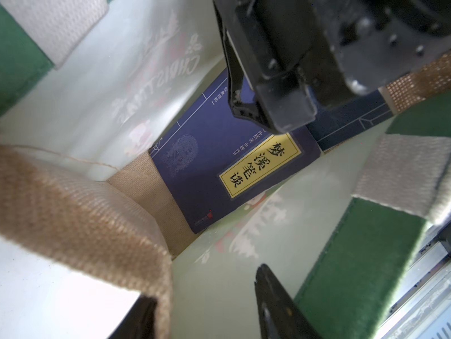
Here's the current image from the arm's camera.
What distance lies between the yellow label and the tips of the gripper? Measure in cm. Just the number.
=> 15.9
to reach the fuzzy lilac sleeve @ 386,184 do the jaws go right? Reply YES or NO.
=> Can't see any fuzzy lilac sleeve.
